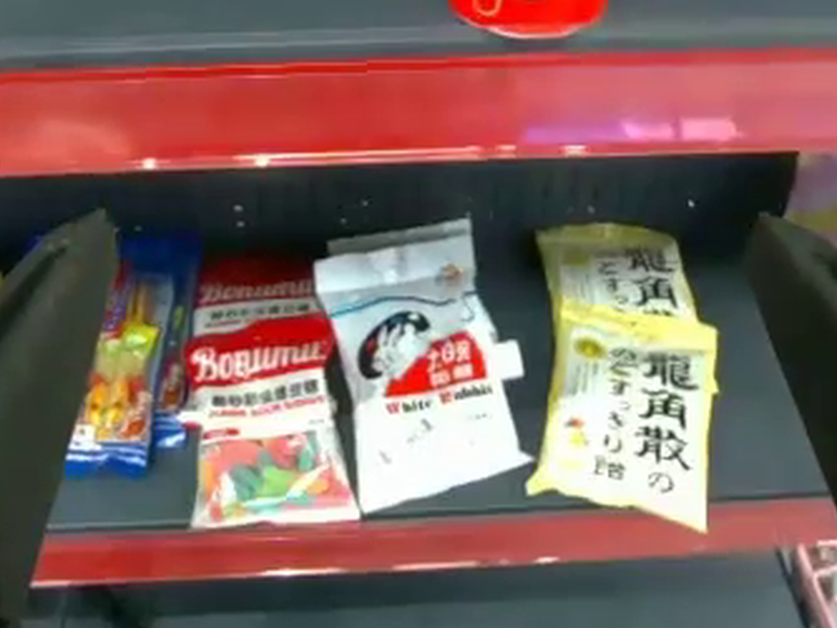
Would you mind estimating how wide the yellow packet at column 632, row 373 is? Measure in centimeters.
12.2 centimeters

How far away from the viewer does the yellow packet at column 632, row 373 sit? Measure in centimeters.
69.4 centimeters

